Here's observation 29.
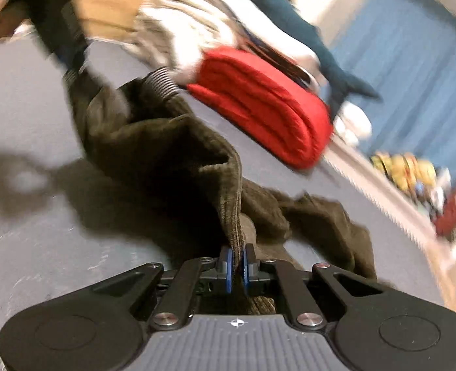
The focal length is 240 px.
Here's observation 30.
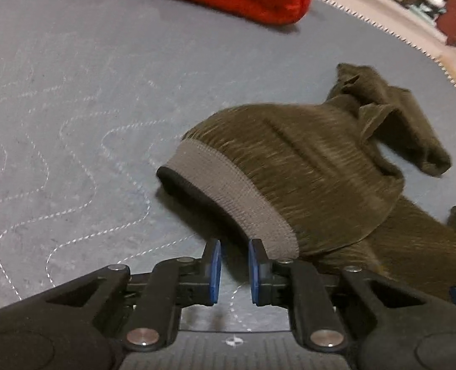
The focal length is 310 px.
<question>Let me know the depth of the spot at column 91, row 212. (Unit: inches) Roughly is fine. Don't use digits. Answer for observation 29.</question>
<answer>Ten inches</answer>
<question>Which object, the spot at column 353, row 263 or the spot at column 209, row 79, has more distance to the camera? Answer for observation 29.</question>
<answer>The spot at column 209, row 79</answer>
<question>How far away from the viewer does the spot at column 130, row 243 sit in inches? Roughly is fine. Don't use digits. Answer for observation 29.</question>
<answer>Ten inches</answer>
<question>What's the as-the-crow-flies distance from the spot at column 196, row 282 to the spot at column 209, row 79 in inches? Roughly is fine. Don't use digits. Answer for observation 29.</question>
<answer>Thirty-seven inches</answer>
